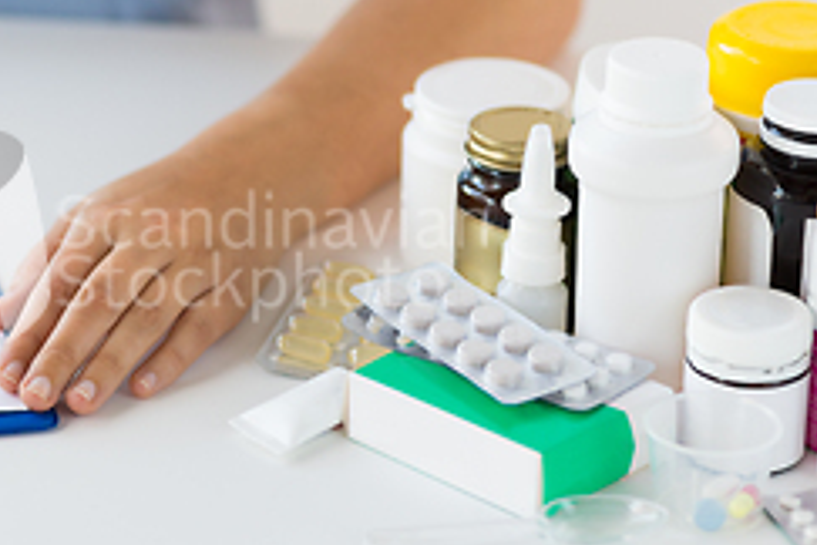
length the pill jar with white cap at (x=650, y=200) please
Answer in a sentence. My estimate is 105 mm.
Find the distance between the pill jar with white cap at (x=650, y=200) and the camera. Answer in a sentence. The camera is 886 mm from the pill jar with white cap at (x=650, y=200).
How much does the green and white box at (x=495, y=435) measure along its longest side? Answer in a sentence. I'd say 100 mm.
